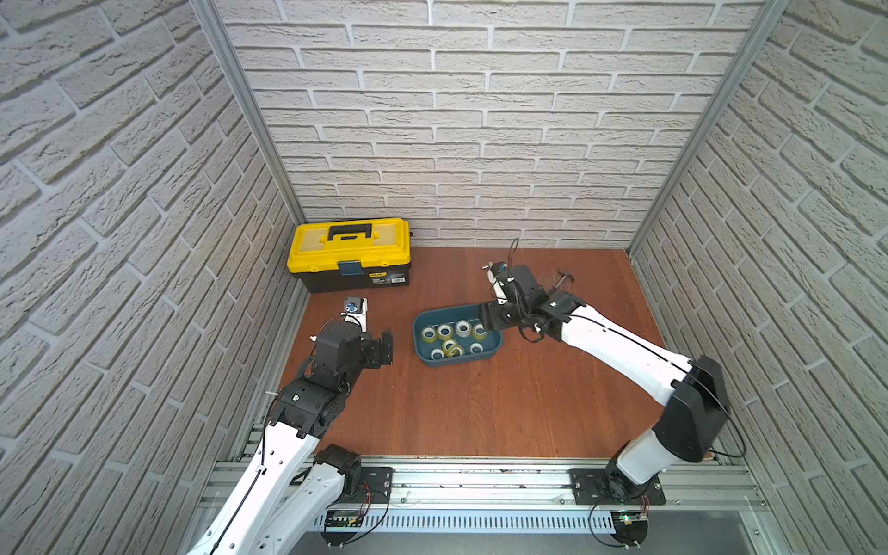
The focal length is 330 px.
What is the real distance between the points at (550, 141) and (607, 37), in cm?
26.0
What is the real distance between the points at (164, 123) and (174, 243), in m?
0.22
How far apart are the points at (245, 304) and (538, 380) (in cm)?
80.4
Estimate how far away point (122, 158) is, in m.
0.54
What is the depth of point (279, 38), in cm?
76.3
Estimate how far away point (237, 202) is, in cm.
84.0
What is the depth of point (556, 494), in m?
0.75
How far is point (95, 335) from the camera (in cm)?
50.4
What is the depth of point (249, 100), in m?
0.85
